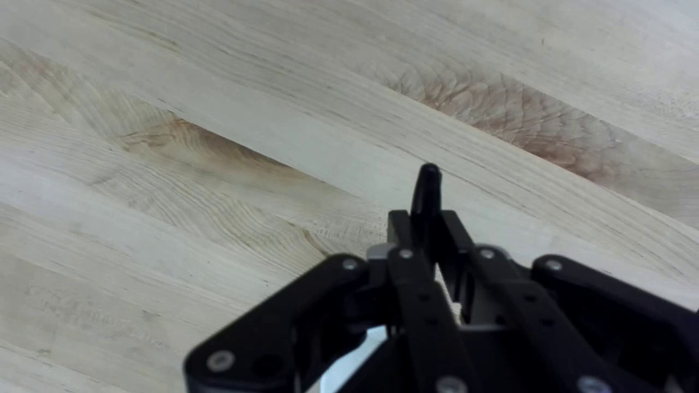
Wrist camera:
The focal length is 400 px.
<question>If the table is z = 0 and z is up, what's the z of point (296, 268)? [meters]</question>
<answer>0.000 meters</answer>
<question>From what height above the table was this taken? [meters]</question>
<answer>0.307 meters</answer>
